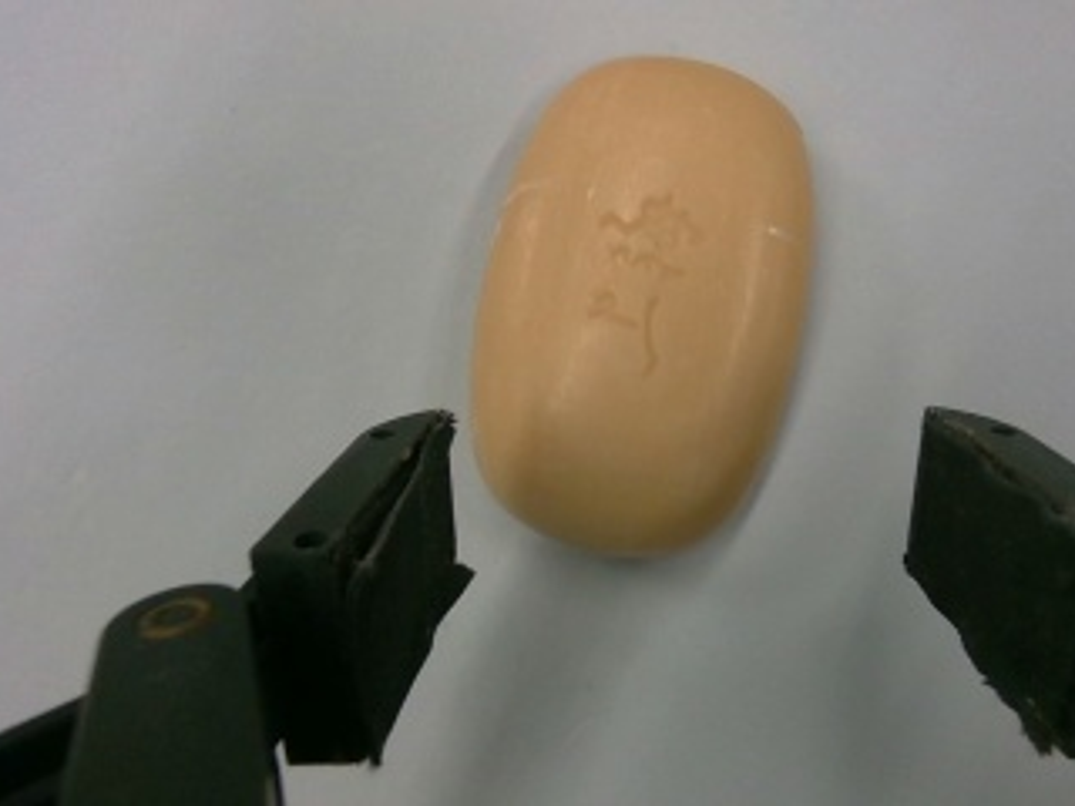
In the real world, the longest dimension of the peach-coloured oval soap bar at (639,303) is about 0.09 metres.
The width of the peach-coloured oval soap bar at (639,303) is 0.06 metres.
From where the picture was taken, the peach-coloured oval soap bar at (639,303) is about 0.12 metres away.
